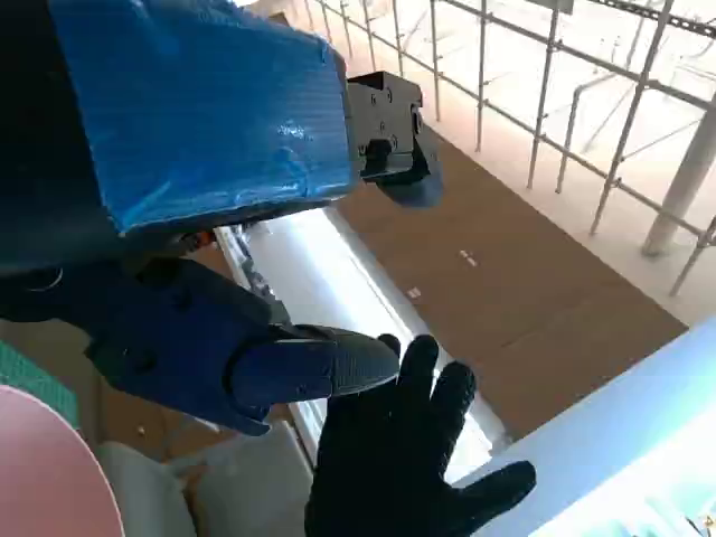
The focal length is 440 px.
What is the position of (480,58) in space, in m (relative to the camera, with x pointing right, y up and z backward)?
(0.888, 1.525, -3.127)

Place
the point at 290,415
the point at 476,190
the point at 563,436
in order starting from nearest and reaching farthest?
the point at 563,436 < the point at 290,415 < the point at 476,190

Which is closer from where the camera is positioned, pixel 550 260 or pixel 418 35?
pixel 550 260

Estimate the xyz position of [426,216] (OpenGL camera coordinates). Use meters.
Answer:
(0.415, 0.325, -2.606)

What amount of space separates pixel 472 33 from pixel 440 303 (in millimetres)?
2152

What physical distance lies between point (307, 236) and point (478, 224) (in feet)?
3.613

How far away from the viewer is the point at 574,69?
264.5 cm

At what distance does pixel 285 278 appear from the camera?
106.95 inches

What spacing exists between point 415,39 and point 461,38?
1.653 feet

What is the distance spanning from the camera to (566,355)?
6.412ft

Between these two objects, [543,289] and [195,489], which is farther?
[543,289]

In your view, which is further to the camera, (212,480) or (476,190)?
(476,190)

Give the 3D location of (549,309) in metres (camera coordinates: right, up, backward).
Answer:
(0.931, -0.184, -2.108)

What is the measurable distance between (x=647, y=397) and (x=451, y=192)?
1.792 metres

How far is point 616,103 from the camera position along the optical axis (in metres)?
2.493

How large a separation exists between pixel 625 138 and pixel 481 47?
1.206 m

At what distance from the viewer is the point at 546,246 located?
2336 millimetres

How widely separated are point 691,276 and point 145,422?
8.752 feet

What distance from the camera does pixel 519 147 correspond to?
9.906ft

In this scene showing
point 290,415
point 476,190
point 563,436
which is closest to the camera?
point 563,436

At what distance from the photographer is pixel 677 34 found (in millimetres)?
2139

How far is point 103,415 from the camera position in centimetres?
186.0

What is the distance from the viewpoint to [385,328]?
2379mm
